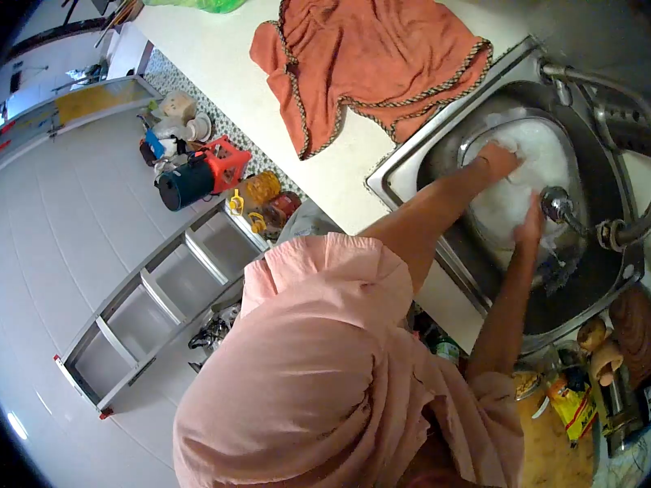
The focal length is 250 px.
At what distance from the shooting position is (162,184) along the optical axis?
1080mm

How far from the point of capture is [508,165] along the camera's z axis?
1.232 feet

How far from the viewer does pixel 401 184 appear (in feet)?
1.239

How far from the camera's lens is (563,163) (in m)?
0.303

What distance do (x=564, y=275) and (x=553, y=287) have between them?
4.4 centimetres

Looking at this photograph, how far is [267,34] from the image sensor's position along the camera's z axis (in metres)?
0.303

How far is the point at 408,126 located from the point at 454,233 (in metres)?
0.277

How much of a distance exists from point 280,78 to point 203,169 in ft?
3.351

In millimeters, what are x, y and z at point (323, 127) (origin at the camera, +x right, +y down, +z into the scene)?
(-5, -183, 367)

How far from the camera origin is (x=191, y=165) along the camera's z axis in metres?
1.112

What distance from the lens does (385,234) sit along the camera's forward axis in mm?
244

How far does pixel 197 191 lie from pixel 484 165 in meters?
1.246

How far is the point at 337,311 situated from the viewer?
0.443 ft

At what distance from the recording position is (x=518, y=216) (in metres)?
0.384

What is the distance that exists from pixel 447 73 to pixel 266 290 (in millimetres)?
346

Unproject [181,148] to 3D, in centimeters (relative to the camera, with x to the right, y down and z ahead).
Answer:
(-92.9, -59.3, 132.4)

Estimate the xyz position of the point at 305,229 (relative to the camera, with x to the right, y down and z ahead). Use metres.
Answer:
(-0.047, -0.033, 0.590)
